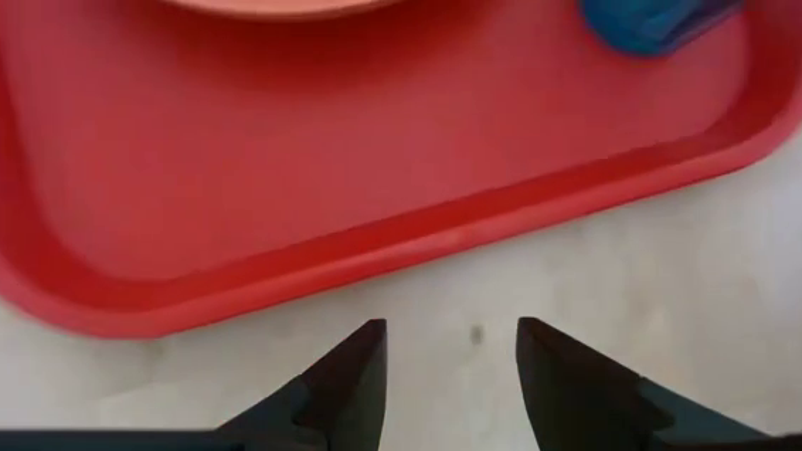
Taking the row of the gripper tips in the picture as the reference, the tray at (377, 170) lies above it.
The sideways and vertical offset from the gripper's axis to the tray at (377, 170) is 0.9 inches left and 0.9 inches up.
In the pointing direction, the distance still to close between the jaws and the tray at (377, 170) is 3.5 inches.
